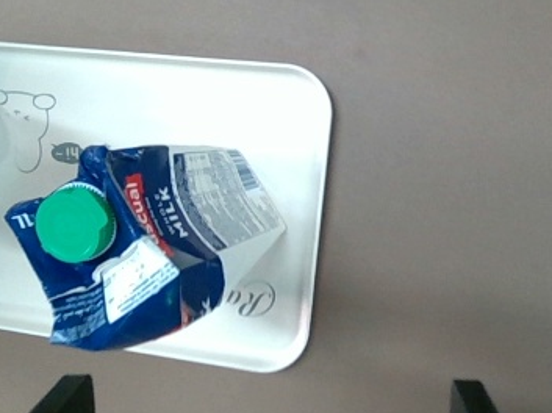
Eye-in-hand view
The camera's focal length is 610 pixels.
If the wrist turned the camera toward the tray at (75, 100), would it be turning right or left?
left
If the image were mistakenly rotated a full 360 degrees, which side of centre would the green cap at (75, 219) land on, left or right?
left
Would a gripper entering from the left border of the photo reach the tray at (75, 100) sooner than one entering from the right border?
yes
